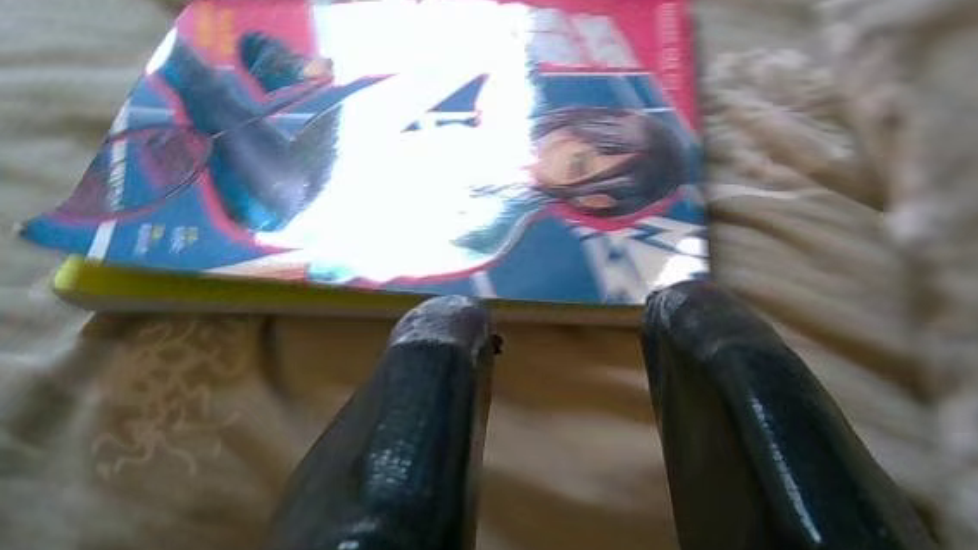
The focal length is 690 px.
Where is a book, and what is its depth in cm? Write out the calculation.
Location: (338, 149)
Endpoints: (90, 164), (701, 148)
Size in pixels = √((701 - 90)² + (164 - 148)²) = 611 px
Real size ≈ 21.2 cm
Distance = focal length · real size / size in pixels = 690 · 21.2 / 611 = 23.9 cm
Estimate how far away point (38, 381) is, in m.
0.232
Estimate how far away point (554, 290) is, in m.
0.209
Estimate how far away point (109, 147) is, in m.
0.247
